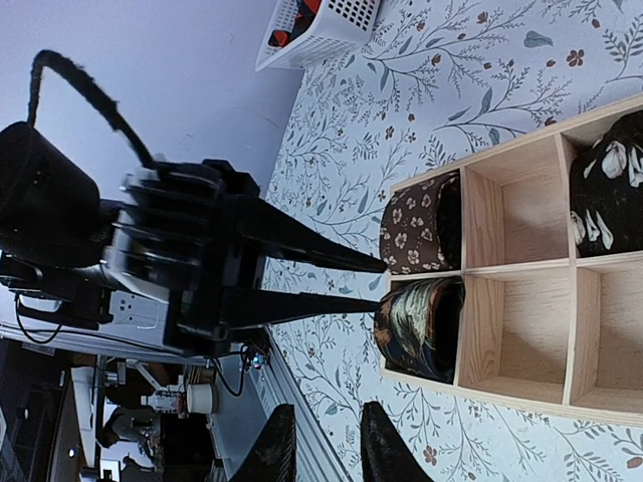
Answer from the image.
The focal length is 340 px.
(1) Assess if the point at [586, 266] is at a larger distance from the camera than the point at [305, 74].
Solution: No.
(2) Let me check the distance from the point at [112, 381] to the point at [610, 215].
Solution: My estimate is 125.3 cm.
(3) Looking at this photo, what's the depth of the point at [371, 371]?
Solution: Its depth is about 35.0 cm.
